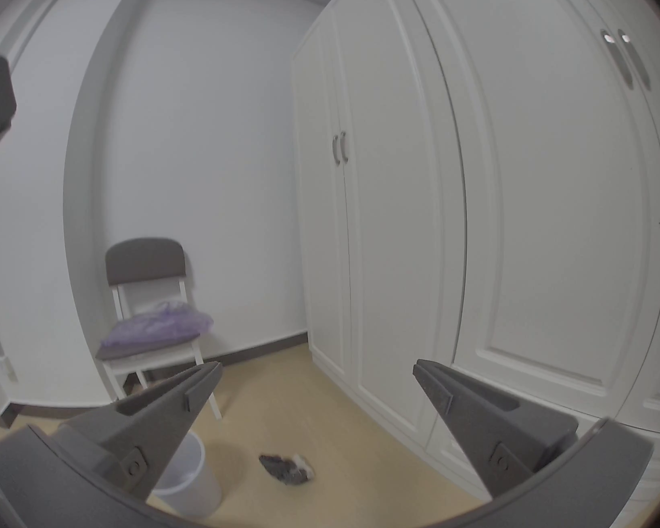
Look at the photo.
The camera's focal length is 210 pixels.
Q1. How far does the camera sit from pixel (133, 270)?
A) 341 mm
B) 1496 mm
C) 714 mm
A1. C) 714 mm

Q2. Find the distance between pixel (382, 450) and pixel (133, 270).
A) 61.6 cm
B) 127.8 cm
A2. B) 127.8 cm

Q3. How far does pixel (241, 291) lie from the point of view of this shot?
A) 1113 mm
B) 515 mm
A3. A) 1113 mm

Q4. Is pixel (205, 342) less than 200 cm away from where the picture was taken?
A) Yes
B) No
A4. A) Yes

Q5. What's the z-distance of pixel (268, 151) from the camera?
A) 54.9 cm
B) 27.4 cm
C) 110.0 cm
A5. C) 110.0 cm

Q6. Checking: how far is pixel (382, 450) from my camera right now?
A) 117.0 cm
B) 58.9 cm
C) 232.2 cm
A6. B) 58.9 cm

